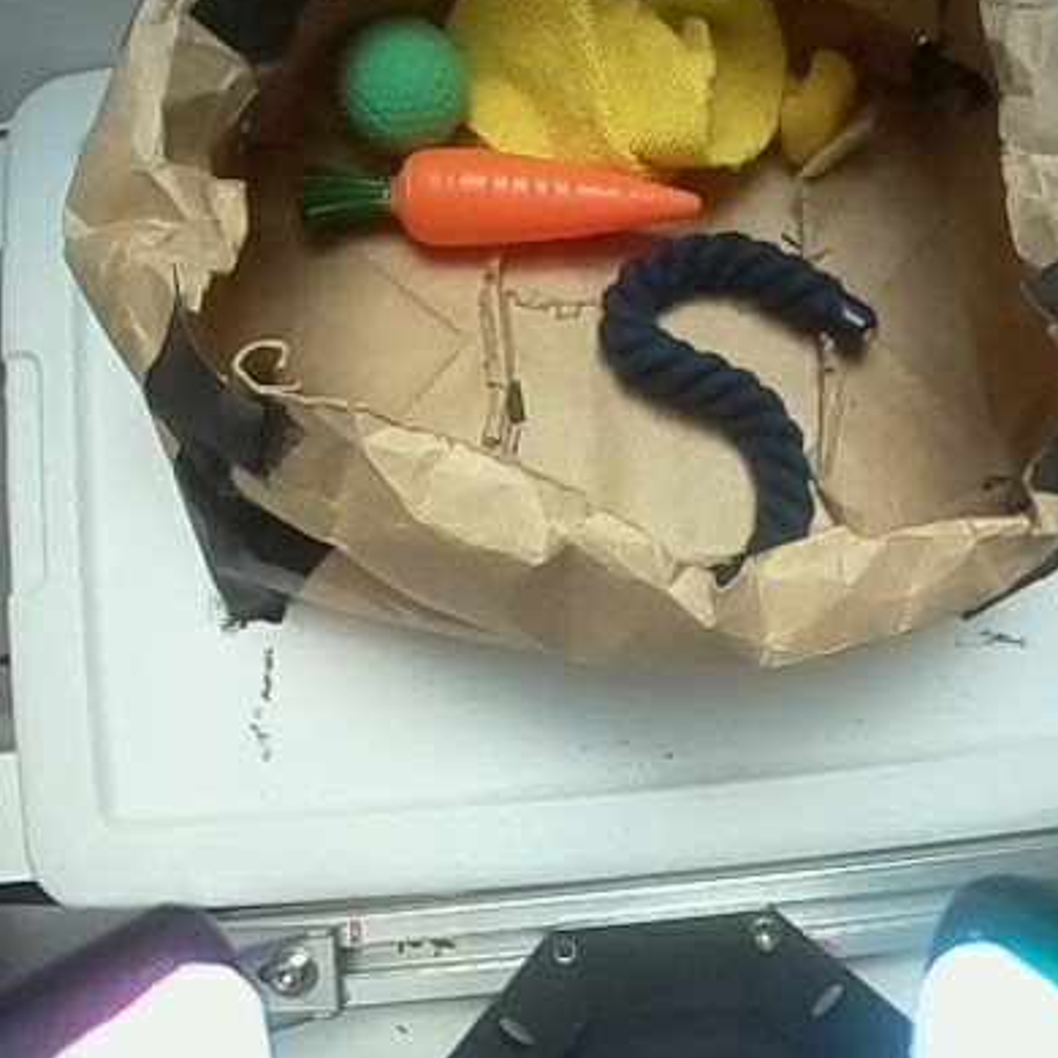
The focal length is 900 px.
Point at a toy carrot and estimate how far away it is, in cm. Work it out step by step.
Pixel: (543, 202)
Endpoints: (297, 198), (698, 198)
Size in the image = 698 - 297 = 401 px
Physical size ≈ 12.5 cm
Depth = focal length · physical size / size in the image = 900 · 12.5 / 401 = 28.1 cm
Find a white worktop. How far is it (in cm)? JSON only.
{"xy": [638, 758], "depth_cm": 30.4}
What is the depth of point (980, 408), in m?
0.28
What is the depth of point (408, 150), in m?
0.27
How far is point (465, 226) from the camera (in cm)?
27.1
